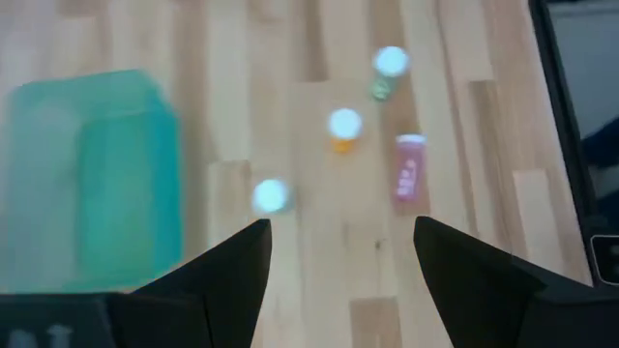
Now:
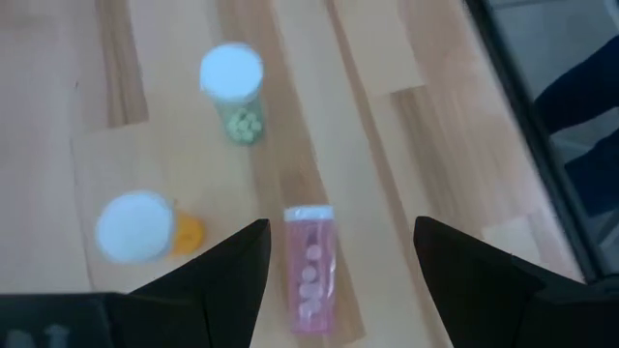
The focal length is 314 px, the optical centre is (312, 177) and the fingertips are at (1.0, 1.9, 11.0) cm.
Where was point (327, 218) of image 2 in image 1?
[420, 142]
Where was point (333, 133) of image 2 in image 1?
[430, 100]
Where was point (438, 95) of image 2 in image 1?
[502, 90]
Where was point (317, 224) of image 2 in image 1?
[413, 150]
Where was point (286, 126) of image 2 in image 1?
[404, 93]
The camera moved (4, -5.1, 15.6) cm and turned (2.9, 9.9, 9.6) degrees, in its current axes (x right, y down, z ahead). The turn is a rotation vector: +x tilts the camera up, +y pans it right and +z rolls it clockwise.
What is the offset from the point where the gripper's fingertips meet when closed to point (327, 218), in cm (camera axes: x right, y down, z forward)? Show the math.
Same point in image 1: (420, 142)
Lens distortion: small
With the camera's turn undone = (420, 142) rotated by (-2.9, -9.9, -9.6) degrees = (356, 147)
Disparity in y = 147 - 218 = -71 px
Pixels from centre = 147 - 177 = -30 px
Depth = (focal length * move down - pixels from centre * move ahead) / disparity = (314 * (-5.1) - (-30) * 15.6) / (-71) = (-1601.4 - (-468)) / (-71) = -1133.4 / (-71) = 16.0 cm
Right of the camera = (x - centre x) * depth / focal length = (327 - 312) * 16.0 / 314 = 0.8 cm
Down from the camera = (y - centre y) * depth / focal length = (218 - 177) * 16.0 / 314 = 2.1 cm
Offset = (right, down, depth) - fingertips = (0.8, 2.1, 16.0) - (1.0, 1.9, 11.0) = (-0.2, 0.2, 5.0) cm
Would the fingertips close on that exact spot? no
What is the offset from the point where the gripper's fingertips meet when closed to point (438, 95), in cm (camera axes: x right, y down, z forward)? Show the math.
Same point in image 1: (502, 90)
Lens distortion: small
With the camera's turn undone = (502, 90) rotated by (-2.9, -9.9, -9.6) degrees = (419, 90)
Disparity in x = 419 - 438 = -19 px
Pixels from centre = 419 - 312 = 107 px
Depth = (focal length * move right - pixels from centre * move ahead) / disparity = (314 * 4 - 107 * 15.6) / (-19) = (1256 - 1669.2) / (-19) = -413.2 / (-19) = 21.7 cm
Right of the camera = (x - centre x) * depth / focal length = (438 - 312) * 21.7 / 314 = 8.7 cm
Down from the camera = (y - centre y) * depth / focal length = (95 - 177) * 21.7 / 314 = -5.7 cm
Offset = (right, down, depth) - fingertips = (8.7, -5.7, 21.7) - (1.0, 1.9, 11.0) = (7.7, -7.6, 10.7) cm
Would the fingertips close on that exact spot? no
